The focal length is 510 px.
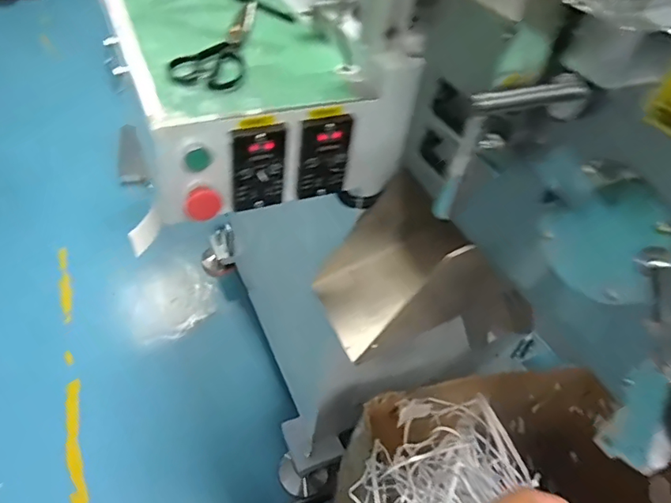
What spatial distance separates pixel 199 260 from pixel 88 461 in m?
0.729

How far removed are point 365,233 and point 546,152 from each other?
29.8 centimetres

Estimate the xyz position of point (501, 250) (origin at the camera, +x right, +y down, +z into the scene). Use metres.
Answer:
(0.159, -0.001, 0.506)

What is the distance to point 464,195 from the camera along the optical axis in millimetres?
520

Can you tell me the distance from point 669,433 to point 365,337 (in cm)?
34.4

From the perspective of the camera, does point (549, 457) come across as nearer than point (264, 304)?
Yes

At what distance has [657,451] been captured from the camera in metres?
0.380

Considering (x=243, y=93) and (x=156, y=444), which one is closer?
(x=243, y=93)

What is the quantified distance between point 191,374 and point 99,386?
0.270 meters

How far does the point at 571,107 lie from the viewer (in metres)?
0.398

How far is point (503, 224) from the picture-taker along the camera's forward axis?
1.621ft

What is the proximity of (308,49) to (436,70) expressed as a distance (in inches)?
6.79

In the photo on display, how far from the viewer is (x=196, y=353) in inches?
60.21

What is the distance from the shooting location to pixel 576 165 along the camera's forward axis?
41.5 cm

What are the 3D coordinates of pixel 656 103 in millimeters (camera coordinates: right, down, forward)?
(200, -94, 333)

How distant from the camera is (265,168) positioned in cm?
54.3

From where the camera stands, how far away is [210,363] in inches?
59.01

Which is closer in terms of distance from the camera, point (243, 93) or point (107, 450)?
point (243, 93)

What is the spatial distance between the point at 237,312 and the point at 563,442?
955 millimetres

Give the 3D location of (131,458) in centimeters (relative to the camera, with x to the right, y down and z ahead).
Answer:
(-51.4, 51.9, 124.6)

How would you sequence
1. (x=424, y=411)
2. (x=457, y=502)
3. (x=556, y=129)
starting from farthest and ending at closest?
(x=424, y=411)
(x=457, y=502)
(x=556, y=129)

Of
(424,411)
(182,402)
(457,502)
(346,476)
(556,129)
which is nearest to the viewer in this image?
(556,129)

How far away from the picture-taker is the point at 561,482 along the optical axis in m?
1.045
